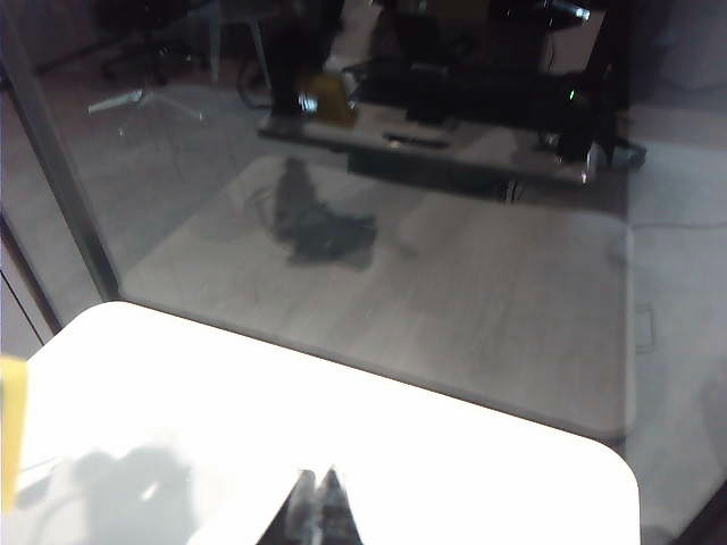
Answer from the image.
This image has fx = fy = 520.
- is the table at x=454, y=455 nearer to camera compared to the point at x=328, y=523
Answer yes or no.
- no
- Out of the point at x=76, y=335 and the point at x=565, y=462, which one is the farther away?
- The point at x=76, y=335.
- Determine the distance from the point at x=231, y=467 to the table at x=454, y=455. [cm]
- ~23.5 cm
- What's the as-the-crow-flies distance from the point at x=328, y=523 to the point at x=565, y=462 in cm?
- Close to 53.6 cm.
